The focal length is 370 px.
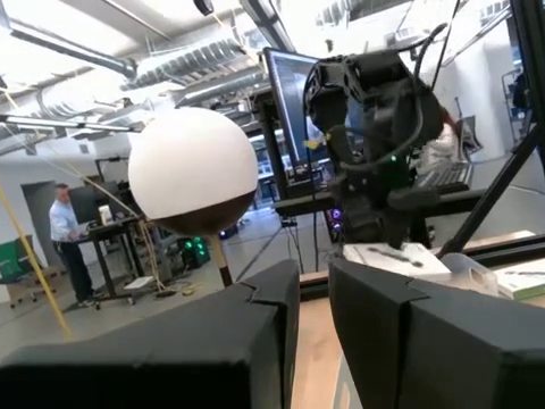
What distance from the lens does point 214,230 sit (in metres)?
0.56

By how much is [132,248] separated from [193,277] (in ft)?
2.69

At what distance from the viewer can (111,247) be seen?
14.905 feet

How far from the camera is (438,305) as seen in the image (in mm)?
61

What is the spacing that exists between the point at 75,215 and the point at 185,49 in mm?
2248

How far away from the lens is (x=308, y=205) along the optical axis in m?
1.41

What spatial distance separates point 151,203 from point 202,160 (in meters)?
0.10

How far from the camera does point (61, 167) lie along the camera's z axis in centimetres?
513.5

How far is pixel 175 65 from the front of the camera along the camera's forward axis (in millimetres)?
4364

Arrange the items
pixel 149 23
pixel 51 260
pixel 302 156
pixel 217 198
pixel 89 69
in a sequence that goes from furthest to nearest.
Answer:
pixel 51 260 → pixel 89 69 → pixel 149 23 → pixel 302 156 → pixel 217 198

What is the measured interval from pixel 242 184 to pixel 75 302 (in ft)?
15.78

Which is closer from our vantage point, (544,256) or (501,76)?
(544,256)

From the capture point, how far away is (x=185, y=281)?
176.58 inches

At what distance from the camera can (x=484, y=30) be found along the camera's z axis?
418.5 centimetres

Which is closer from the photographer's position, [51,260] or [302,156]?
[302,156]

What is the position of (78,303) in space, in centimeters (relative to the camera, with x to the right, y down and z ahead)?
(-238.2, 122.4, 449.9)

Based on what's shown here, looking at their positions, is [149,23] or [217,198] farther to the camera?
[149,23]

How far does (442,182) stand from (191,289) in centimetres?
340.2

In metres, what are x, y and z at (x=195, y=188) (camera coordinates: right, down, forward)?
(-0.109, -0.023, 0.523)

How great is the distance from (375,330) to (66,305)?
17.636 ft

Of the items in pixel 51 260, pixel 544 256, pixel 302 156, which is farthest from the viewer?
pixel 51 260

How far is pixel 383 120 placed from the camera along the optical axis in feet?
1.51

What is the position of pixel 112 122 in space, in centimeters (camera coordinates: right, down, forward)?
(-220.0, -113.4, 507.7)
